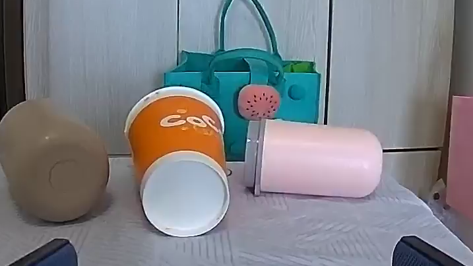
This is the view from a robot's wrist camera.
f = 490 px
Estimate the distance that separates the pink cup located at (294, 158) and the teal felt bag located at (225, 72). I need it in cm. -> Close to 53.2 cm.
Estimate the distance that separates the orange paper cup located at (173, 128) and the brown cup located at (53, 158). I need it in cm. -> Close to 9.1 cm.
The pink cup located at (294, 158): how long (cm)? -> Looks like 11.4 cm.
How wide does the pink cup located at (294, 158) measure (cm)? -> Something like 5.9 cm.
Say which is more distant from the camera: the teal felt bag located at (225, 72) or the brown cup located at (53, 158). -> The more distant is the teal felt bag.
